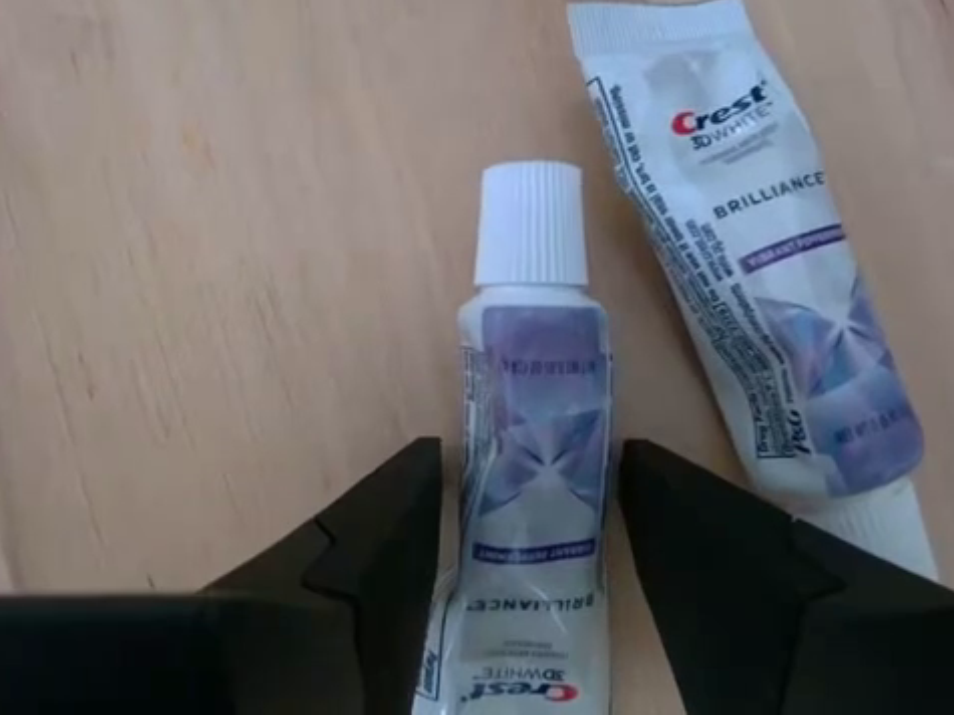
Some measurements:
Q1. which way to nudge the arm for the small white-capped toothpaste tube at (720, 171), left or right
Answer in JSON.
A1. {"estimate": "right"}

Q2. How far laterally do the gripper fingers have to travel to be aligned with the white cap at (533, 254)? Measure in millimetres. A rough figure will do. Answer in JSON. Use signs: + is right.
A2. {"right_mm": -2}

